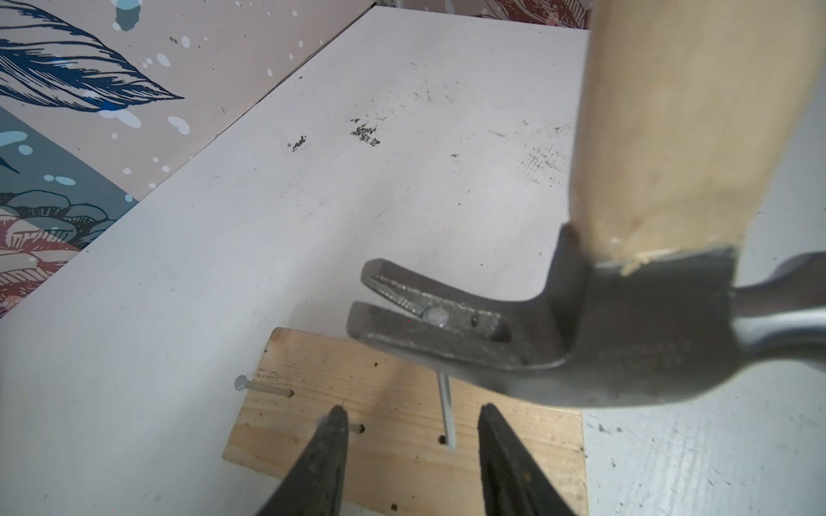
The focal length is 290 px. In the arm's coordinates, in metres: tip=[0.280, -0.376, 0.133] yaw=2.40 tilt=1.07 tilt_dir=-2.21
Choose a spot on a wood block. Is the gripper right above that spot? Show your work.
Wood block: pixel (405, 474)
Where the gripper would land: (437, 434)
Error right in the picture: about -0.017 m
Error up in the picture: about -0.017 m
Picture right, in the arm's axes = (cos(yaw), sin(yaw)) = (cos(2.40), sin(2.40)) = (-0.737, 0.675)
Picture up, in the arm's axes = (-sin(yaw), cos(yaw)) = (-0.675, -0.737)
Move = error right * picture right + error up * picture up = -0.017 * (-0.737, 0.675) + (-0.017) * (-0.675, -0.737) = (0.024, 0.001) m
Target = tip + move = (0.280, -0.376) + (0.024, 0.001) = (0.304, -0.375) m
Length of the move = sqrt(0.024^2 + 0.001^2) = 0.024 m
Lined up (within 0.02 m)? 0.024 >= 0.02, so no
